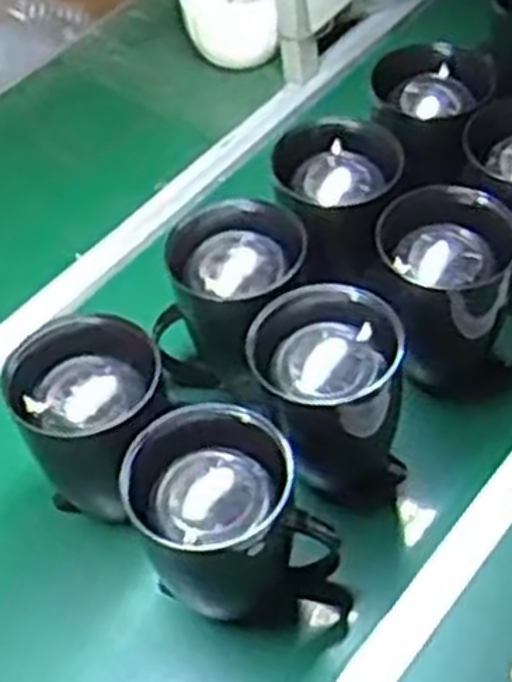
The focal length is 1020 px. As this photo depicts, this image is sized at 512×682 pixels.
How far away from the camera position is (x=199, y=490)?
0.798 meters

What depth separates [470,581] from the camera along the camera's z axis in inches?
34.85

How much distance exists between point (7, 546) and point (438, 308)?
1.568 ft

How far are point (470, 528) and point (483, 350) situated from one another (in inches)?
7.73

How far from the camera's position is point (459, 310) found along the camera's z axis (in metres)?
1.029

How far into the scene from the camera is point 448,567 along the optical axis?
919 mm

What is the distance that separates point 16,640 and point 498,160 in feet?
2.153

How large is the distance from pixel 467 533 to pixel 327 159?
1.300ft

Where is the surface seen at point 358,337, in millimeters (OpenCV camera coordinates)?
(90, -3, 881)

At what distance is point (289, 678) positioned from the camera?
2.878ft

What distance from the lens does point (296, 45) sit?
1352 millimetres

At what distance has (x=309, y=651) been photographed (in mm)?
900

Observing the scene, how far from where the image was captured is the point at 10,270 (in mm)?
1316

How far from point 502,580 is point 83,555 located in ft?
1.265

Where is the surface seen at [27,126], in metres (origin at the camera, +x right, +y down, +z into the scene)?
(-0.300, -0.281, 1.389)

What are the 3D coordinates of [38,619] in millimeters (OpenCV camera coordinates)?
(-196, 253, 931)

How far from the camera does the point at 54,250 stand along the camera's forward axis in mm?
1336
